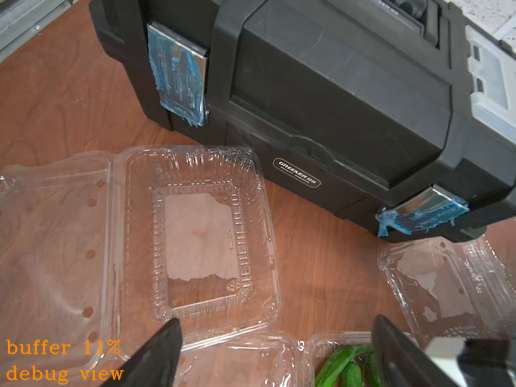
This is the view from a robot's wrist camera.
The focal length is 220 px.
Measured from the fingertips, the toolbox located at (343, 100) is 137 mm away.
